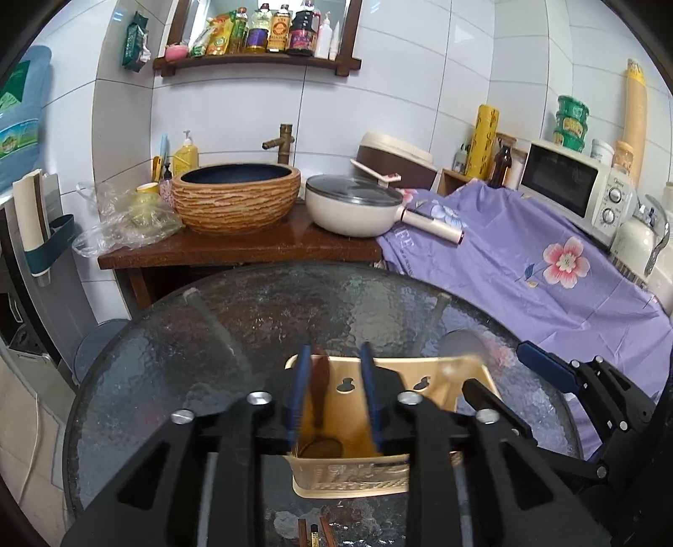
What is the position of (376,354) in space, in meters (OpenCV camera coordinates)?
(0.061, 0.107, 0.375)

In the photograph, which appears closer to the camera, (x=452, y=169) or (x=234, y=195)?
(x=234, y=195)

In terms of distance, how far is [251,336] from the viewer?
14.54 inches

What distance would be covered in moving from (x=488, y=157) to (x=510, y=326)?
76.1cm

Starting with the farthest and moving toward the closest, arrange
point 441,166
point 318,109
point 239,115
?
1. point 441,166
2. point 318,109
3. point 239,115

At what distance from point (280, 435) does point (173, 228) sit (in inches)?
27.33

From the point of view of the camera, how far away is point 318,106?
81.2 centimetres

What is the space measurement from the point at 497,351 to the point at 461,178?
0.862 m

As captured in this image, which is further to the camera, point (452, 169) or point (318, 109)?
point (452, 169)

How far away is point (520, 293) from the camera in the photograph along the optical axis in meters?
0.576

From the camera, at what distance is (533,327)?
0.520 m

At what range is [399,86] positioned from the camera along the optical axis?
815 mm

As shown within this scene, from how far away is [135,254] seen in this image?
0.507 metres

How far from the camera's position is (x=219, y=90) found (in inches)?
26.49

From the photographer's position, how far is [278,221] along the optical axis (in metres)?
0.689

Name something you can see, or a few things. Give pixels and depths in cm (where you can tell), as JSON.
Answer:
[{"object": "wooden-handled spoon", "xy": [319, 386]}, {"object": "wooden counter", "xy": [236, 248], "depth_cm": 57.9}, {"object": "microwave", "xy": [567, 185]}, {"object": "cream utensil holder", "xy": [348, 467], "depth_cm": 11.1}, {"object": "woven basin", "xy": [237, 197], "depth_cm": 54.2}, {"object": "round glass table", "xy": [252, 332]}]

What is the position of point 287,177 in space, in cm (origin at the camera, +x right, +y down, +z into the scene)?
(-12.6, -27.6, 62.7)

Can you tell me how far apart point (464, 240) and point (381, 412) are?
69.9 cm
